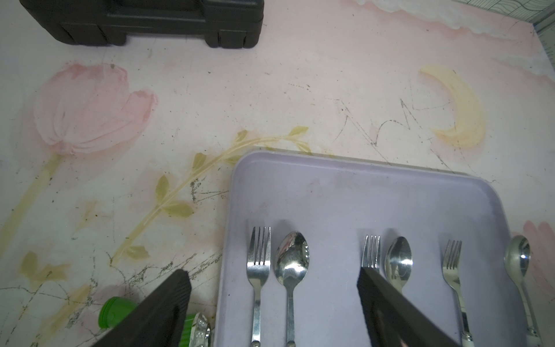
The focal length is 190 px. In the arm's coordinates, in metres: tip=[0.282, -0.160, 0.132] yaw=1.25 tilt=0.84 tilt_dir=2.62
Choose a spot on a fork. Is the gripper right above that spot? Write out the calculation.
Fork: at (259, 256)
Going straight down, the gripper lands at: (251, 261)
Gap right in the picture ≈ 0.007 m
Gap up in the picture ≈ 0.004 m
Picture right, in the arm's axes = (cos(yaw), sin(yaw)) = (cos(1.25), sin(1.25)) = (0.315, 0.949)
Picture up, in the arm's axes = (-sin(yaw), cos(yaw)) = (-0.949, 0.315)
Move = gap right × picture right + gap up × picture up = 0.007 × (0.315, 0.949) + 0.004 × (-0.949, 0.315) = (-0.002, 0.008) m
New position = tip + move = (0.282, -0.160) + (-0.002, 0.008) = (0.280, -0.152) m
Length of the move = √((-0.002)² + 0.008²) = 0.008 m
Lined up (within 0.02 m)? 0.008 < 0.02, so yes
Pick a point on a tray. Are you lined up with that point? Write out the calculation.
Tray: at (338, 200)
Going straight down, the gripper lands at: (251, 261)
Gap right in the picture ≈ 0.105 m
Gap up in the picture ≈ 0.062 m
Picture right, in the arm's axes = (cos(yaw), sin(yaw)) = (cos(1.25), sin(1.25)) = (0.315, 0.949)
Picture up, in the arm's axes = (-sin(yaw), cos(yaw)) = (-0.949, 0.315)
Move = gap right × picture right + gap up × picture up = 0.105 × (0.315, 0.949) + 0.062 × (-0.949, 0.315) = (-0.026, 0.119) m
New position = tip + move = (0.282, -0.160) + (-0.026, 0.119) = (0.256, -0.041) m
Length of the move = √((-0.026)² + 0.119²) = 0.122 m
Lined up (within 0.02 m)? 0.122 ≥ 0.02, so no
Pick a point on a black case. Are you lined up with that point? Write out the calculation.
Black case: at (79, 22)
Going straight down, the gripper lands at: (251, 261)
Gap right in the picture ≈ -0.186 m
Gap up in the picture ≈ 0.215 m
Picture right, in the arm's axes = (cos(yaw), sin(yaw)) = (cos(1.25), sin(1.25)) = (0.315, 0.949)
Picture up, in the arm's axes = (-sin(yaw), cos(yaw)) = (-0.949, 0.315)
Move = gap right × picture right + gap up × picture up = -0.186 × (0.315, 0.949) + 0.215 × (-0.949, 0.315) = (-0.263, -0.109) m
New position = tip + move = (0.282, -0.160) + (-0.263, -0.109) = (0.019, -0.269) m
Length of the move = √((-0.263)² + (-0.109)²) = 0.285 m
Lined up (within 0.02 m)? 0.285 ≥ 0.02, so no
